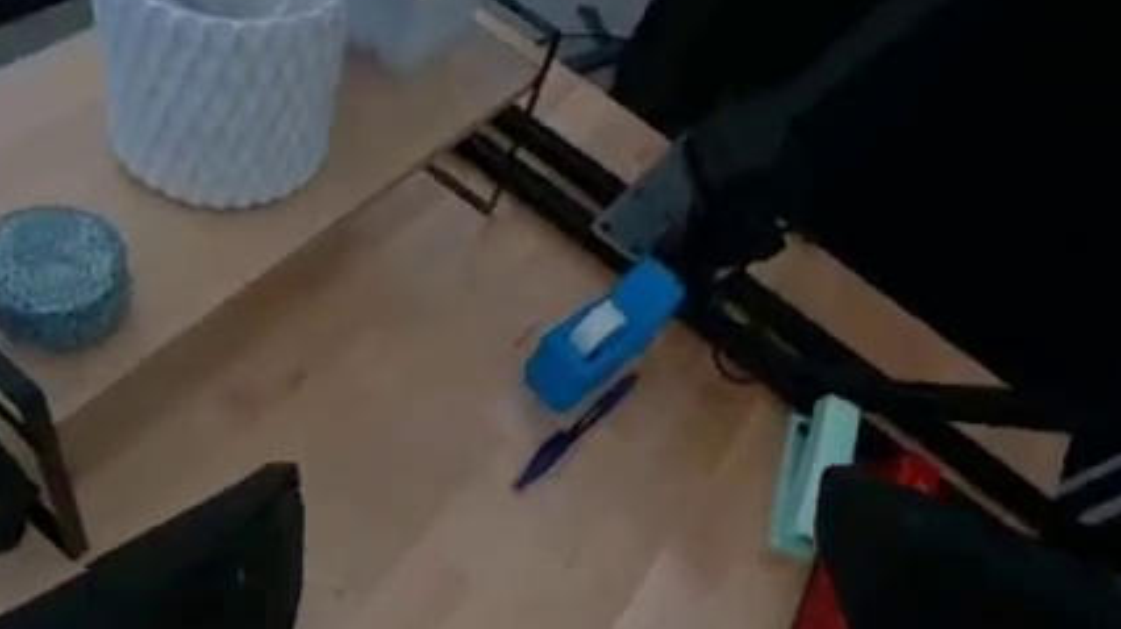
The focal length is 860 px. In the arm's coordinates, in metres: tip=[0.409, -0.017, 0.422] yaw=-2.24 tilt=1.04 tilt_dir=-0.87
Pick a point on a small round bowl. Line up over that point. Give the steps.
Small round bowl: at (51, 272)
Where the gripper would land: below the picture
Error right in the picture: about -0.130 m
Error up in the picture: about 0.195 m
Picture right, in the arm's axes = (cos(yaw), sin(yaw)) = (cos(-2.24), sin(-2.24)) = (-0.620, -0.784)
Picture up, in the arm's axes = (-sin(yaw), cos(yaw)) = (0.784, -0.620)
Move = error right * picture right + error up * picture up = -0.130 * (-0.620, -0.784) + 0.195 * (0.784, -0.620) = (0.233, -0.019) m
New position = tip + move = (0.409, -0.017) + (0.233, -0.019) = (0.642, -0.036) m
Length of the move = sqrt(0.233^2 + (-0.019)^2) = 0.234 m
Lined up already (within 0.02 m)? 0.234 >= 0.02, so no
